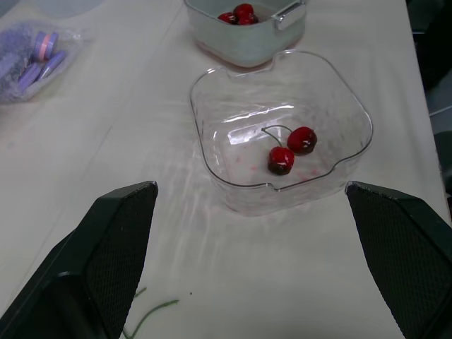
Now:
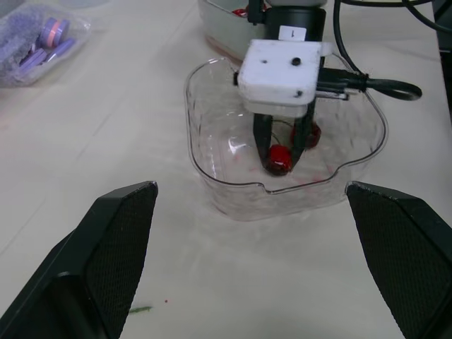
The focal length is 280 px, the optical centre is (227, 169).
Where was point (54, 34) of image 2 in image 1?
[46, 48]
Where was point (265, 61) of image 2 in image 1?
moved
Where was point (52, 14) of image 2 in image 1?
[41, 28]
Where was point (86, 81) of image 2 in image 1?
[84, 93]
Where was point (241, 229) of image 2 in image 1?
[250, 223]
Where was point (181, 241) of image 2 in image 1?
[198, 239]
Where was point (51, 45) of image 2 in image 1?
[43, 58]
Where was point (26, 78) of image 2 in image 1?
[25, 95]
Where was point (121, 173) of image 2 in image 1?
[132, 180]
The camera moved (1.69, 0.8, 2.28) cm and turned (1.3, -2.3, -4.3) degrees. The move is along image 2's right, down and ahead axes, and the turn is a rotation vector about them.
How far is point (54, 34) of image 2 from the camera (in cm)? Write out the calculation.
In image 1: (46, 48)
Lens distortion: small
With the camera's turn undone = (46, 48) rotated by (-1.3, 2.3, 4.3) degrees = (72, 46)
Parallax in x = 72 − 54 = 18 px
Pixels from centre = 72 − 227 = -155 px
Depth = (focal length × move right − pixels from centre × move ahead) / parallax = (280 × 1.69 − (-155) × 2.28) / 18 = (473.2 − (-353.4)) / 18 = 826.6 / 18 = 45.9 cm
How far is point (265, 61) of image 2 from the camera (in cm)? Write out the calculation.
In image 1: it moved, so can't triangulate
Estimated depth ≈ 17.0 cm
